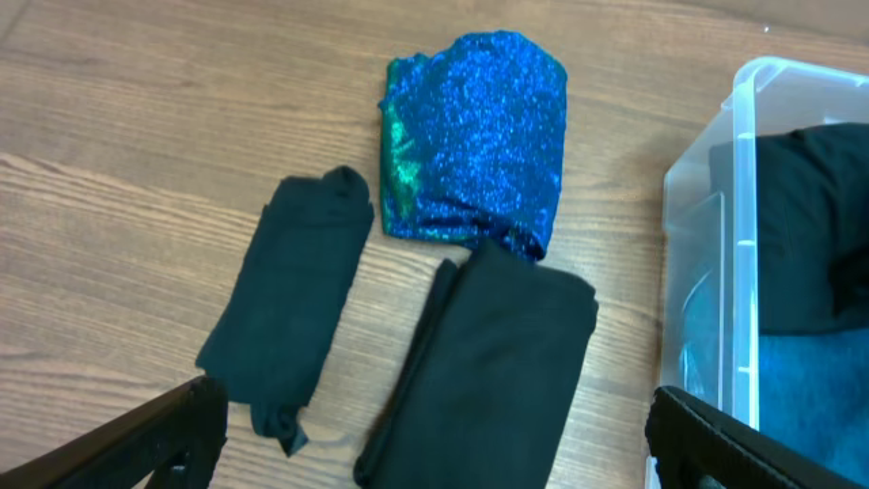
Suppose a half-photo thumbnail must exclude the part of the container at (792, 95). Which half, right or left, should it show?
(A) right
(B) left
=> B
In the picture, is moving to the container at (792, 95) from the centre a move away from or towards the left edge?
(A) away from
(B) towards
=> A
